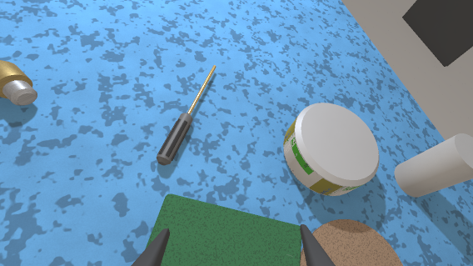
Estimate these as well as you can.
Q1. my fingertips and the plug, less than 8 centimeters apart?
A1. no

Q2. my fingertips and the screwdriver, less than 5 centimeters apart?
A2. no

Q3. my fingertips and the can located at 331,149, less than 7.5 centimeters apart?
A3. no

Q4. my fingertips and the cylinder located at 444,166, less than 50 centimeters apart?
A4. yes

